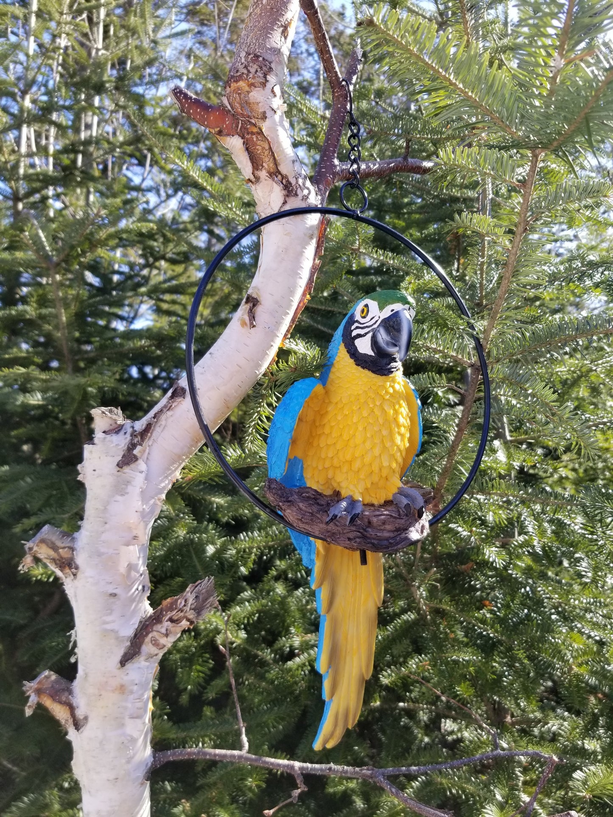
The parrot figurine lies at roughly 64.8 centimeters from the camera.
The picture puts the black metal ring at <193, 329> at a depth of 58.4 centimeters.
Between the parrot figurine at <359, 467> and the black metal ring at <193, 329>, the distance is 18.1 centimeters.
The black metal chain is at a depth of 64.6 centimeters.
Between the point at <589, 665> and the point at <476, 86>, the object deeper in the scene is the point at <589, 665>.
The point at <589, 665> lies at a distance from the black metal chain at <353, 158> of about 58.1 centimeters.
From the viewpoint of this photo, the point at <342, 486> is 64.9 centimeters away.
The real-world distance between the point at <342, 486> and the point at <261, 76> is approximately 35.5 centimeters.
